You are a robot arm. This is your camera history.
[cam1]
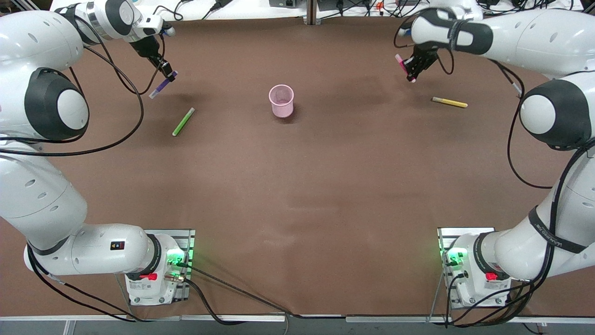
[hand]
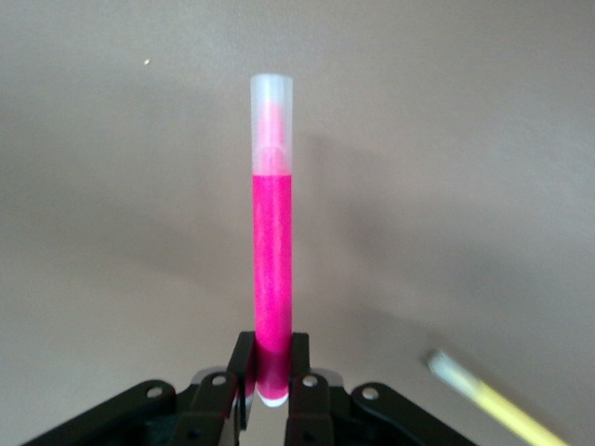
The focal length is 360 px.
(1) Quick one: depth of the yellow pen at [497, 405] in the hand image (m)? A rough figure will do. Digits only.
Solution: 0.26
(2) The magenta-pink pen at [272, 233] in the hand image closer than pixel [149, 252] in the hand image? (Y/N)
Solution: Y.
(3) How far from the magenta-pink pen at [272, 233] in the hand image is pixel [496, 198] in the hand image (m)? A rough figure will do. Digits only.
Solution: 0.17
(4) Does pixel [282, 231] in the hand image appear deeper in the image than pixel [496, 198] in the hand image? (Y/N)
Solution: N.
